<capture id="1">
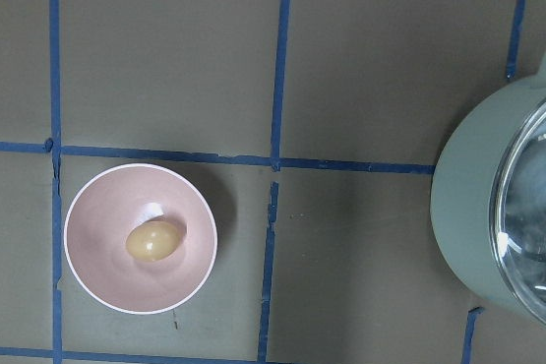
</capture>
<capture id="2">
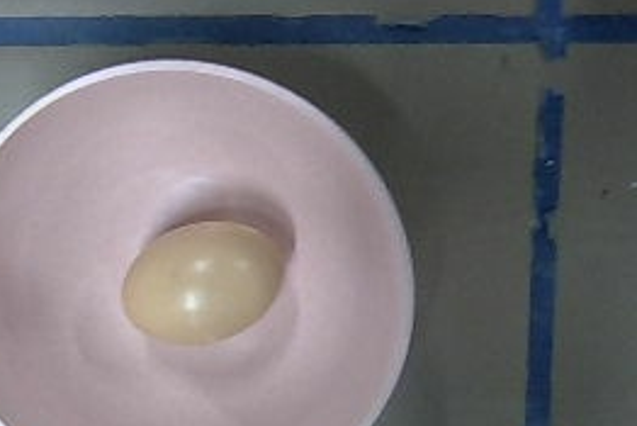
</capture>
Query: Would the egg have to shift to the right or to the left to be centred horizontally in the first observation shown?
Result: right
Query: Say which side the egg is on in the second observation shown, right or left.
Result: left
